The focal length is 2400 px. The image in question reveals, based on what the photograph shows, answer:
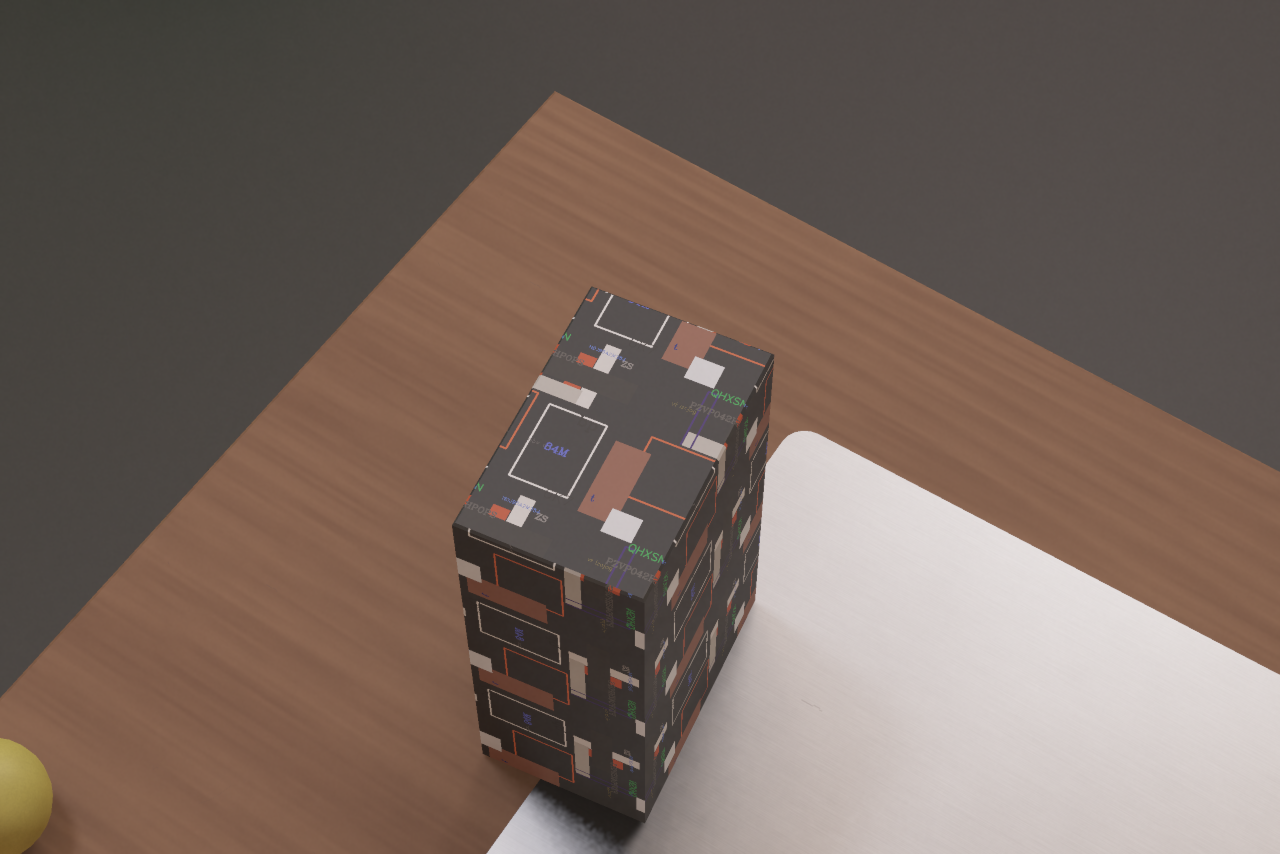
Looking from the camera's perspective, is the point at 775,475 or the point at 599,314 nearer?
the point at 599,314

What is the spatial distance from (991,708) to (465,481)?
216 millimetres

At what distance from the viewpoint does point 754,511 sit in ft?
2.685

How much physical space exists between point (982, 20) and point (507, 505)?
126.2 centimetres

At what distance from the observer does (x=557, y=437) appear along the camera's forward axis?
2.410 feet

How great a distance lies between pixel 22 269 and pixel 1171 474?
1081mm

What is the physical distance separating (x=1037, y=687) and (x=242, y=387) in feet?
3.116

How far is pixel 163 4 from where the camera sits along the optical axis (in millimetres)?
1906

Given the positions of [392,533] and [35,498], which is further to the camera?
[35,498]

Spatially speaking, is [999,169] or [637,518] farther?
[999,169]

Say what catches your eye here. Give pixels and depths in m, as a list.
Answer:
- box [615, 549]: 0.713 m

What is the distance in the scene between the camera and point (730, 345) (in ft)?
2.470

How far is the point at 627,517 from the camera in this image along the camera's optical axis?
0.719 m

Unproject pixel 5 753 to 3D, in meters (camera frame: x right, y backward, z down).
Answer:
(-0.215, -0.813, 0.111)

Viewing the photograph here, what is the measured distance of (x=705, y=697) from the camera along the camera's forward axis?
2.826ft

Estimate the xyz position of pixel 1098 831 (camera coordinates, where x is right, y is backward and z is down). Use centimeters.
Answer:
(16.0, -83.7, 14.1)

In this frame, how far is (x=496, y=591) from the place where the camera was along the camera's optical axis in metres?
0.742

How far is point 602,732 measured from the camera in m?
0.792
